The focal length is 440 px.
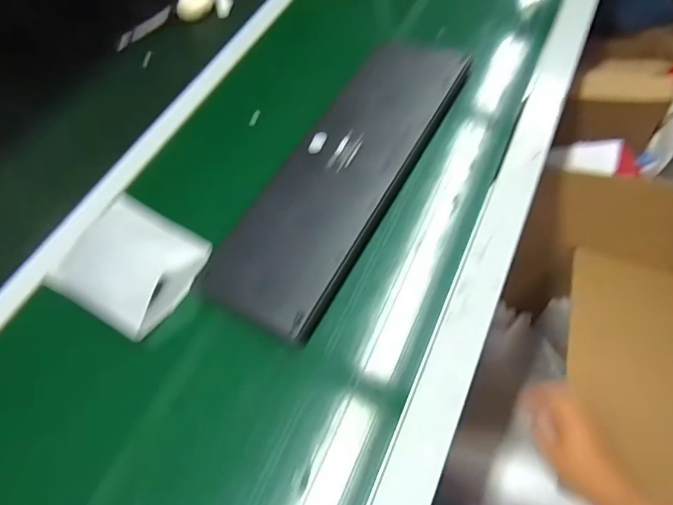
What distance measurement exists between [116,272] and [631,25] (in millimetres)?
1128

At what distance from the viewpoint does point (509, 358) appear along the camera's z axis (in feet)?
2.827

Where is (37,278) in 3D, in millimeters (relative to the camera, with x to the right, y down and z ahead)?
(-321, 28, 478)

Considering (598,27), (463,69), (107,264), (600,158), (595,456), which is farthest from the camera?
(598,27)

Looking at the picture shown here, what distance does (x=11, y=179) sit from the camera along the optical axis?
0.620 meters

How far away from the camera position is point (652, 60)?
0.822m

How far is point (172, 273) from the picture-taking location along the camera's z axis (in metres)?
0.449

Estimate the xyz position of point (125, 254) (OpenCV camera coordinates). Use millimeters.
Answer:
(-225, 2, 474)

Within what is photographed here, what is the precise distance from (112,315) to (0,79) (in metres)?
0.407

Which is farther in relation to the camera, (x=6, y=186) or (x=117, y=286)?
(x=6, y=186)

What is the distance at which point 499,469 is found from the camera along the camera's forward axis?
0.618 m

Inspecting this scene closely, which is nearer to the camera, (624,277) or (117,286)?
(117,286)

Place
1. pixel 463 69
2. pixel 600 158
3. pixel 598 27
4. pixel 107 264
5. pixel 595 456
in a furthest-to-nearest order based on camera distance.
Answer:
pixel 598 27 → pixel 600 158 → pixel 463 69 → pixel 107 264 → pixel 595 456

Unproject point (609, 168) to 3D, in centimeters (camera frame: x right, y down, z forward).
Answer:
(39.9, -12.2, 64.8)

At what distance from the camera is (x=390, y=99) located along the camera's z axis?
0.553 meters

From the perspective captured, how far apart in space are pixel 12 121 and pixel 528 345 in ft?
3.179

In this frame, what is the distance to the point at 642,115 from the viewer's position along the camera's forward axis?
0.682 m

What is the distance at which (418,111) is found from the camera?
542mm

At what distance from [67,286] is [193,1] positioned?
1.616ft

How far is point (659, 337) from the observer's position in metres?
0.667

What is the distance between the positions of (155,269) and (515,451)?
0.529m

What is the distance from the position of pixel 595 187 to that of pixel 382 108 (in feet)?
1.194
